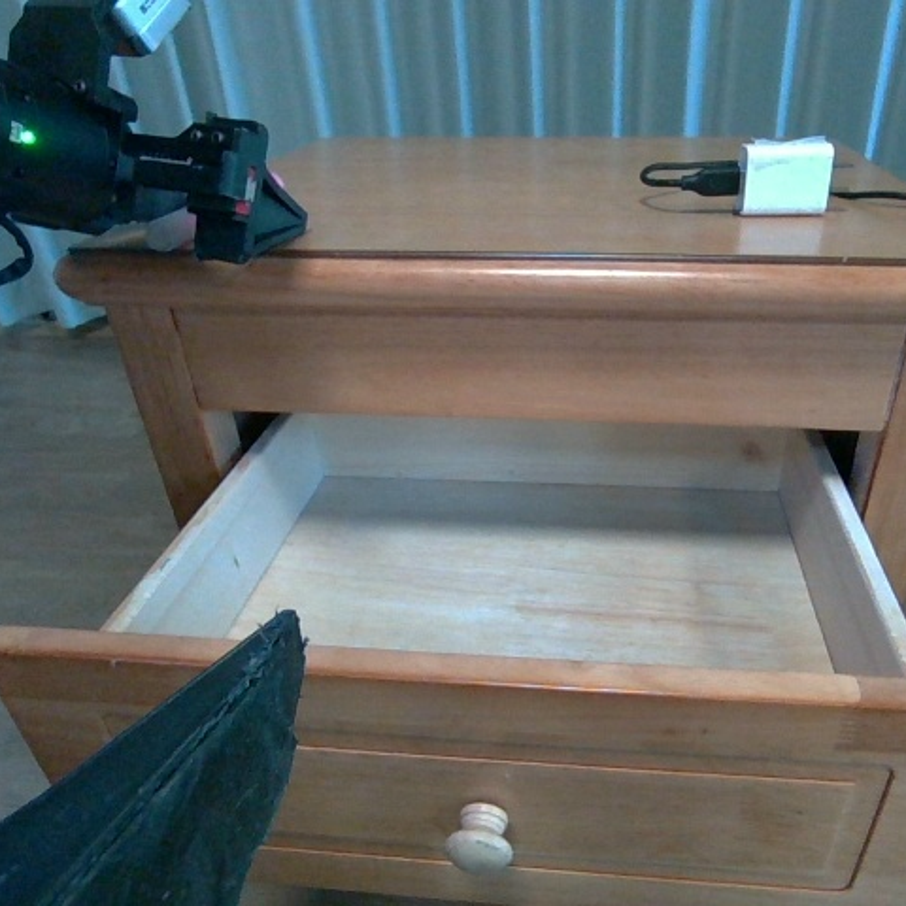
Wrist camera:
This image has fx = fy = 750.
up/down move to align with the small green light at (23, 136) (tool frame) (centimeters; use signs: + is down): -4
the round pale knob at (484, 837) lateral offset from the fingertips (centimeters; use signs: + is right): -3
fingertip distance (the white charger block at (786, 178)) (centimeters): 38
sideways move to the small green light at (23, 136) (centimeters; positive means right): -20
the small green light at (23, 136) approach-axis distance ahead of gripper (centimeters): 23
jaw tips to the round pale knob at (484, 837) forward along the tool axis (centimeters): 9
